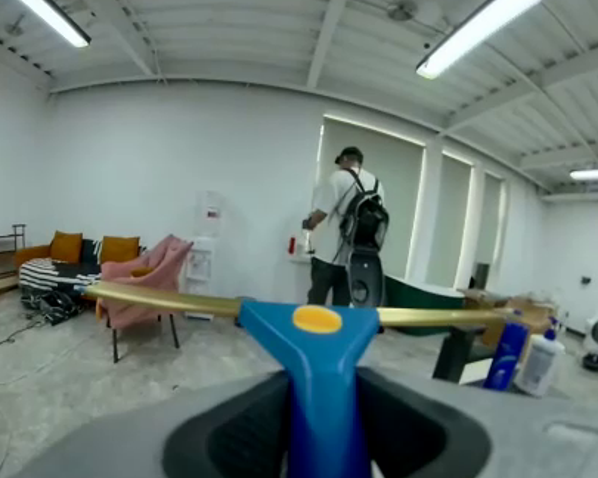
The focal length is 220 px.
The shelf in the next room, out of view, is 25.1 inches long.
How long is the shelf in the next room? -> 25.1 inches
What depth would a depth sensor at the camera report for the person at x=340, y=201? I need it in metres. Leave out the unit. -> 1.59
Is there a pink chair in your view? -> Yes, on the left.
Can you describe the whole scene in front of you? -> I'm in a bright room with white walls, a ribbed white ceiling and a grey floor. Someone in a cap, with a black pack on their back, stands near tall windows with their blinds down, and there are seats with cushions to the left. A blue and gold object is close in front of me, with a couple of bottles to the right.
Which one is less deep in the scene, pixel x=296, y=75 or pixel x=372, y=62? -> pixel x=372, y=62
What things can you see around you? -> A person, a backpack, a pink chair, cushions, window blinds, bottles, ceiling lights
